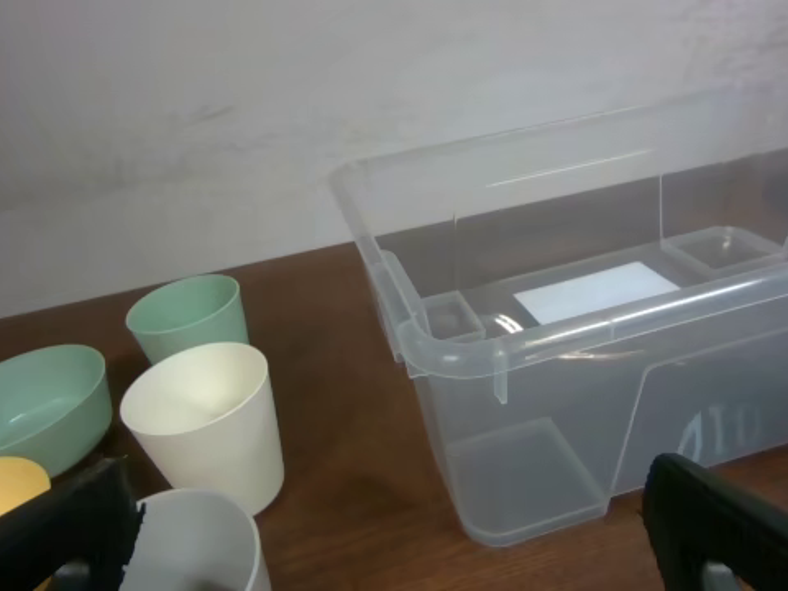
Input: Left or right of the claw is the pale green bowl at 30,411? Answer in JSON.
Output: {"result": "left"}
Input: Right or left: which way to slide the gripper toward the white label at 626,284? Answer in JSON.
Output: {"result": "right"}
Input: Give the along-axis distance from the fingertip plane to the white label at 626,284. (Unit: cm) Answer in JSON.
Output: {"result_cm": 34.3}
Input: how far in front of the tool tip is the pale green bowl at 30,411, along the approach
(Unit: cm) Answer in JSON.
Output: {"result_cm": 26.1}
